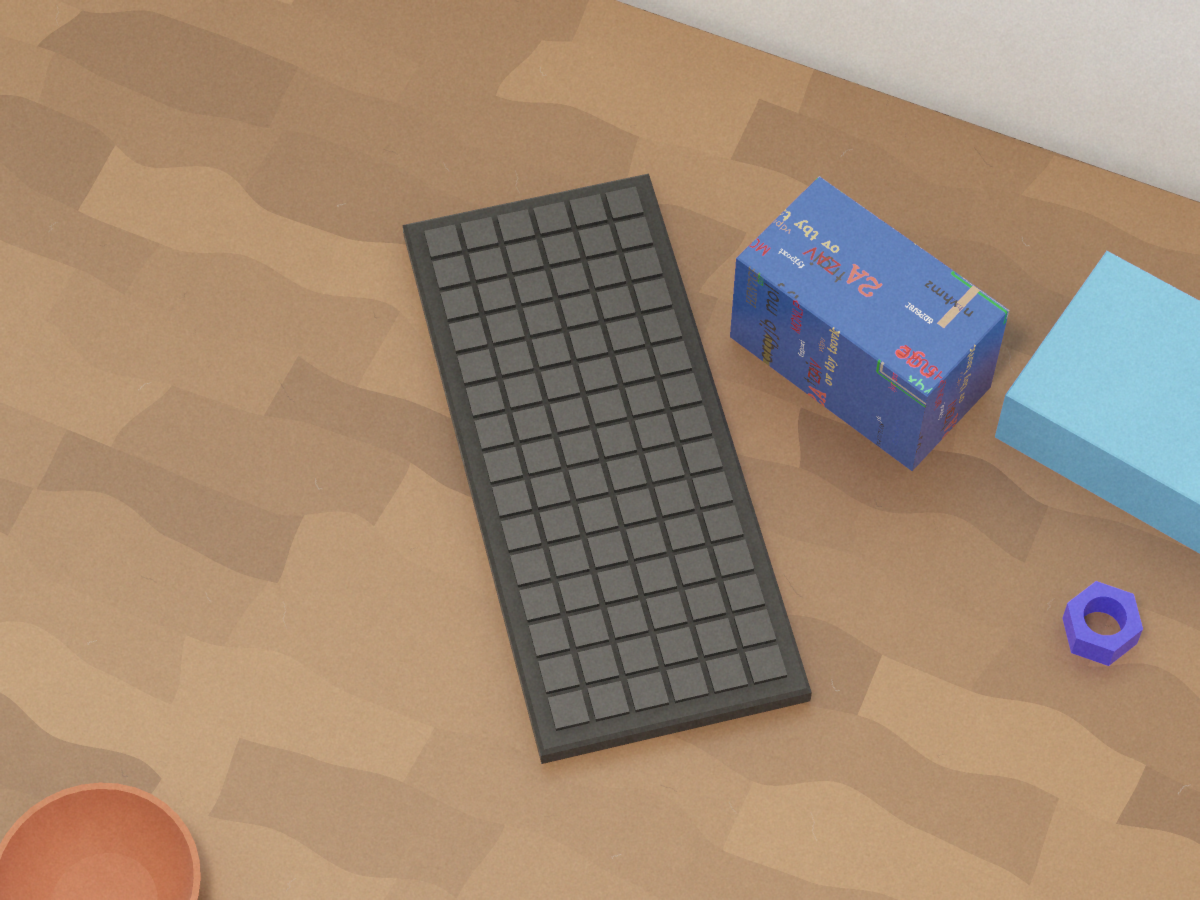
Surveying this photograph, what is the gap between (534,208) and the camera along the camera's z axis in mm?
1450

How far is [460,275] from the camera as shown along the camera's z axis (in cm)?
143.1

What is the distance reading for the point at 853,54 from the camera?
1.504m

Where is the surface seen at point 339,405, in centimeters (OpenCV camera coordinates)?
(-13.0, -2.2, 141.4)

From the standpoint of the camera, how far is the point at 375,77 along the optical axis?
1511 mm

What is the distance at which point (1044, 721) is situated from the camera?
1332 millimetres

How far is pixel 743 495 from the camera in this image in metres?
1.374

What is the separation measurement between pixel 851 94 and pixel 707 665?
349mm

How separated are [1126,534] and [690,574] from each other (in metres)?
0.215

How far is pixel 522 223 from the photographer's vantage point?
144.6 cm

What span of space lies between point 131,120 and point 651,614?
401mm

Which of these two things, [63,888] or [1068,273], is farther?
[1068,273]

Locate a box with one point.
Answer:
(866, 322)

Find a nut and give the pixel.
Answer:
(1111, 606)

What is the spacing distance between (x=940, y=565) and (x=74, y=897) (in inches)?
17.18

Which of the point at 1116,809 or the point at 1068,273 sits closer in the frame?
the point at 1116,809

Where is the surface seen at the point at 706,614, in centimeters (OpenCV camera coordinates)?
(5.0, 7.8, 134.0)

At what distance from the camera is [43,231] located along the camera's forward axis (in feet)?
4.802

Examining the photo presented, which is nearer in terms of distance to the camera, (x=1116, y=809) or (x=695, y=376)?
(x=1116, y=809)
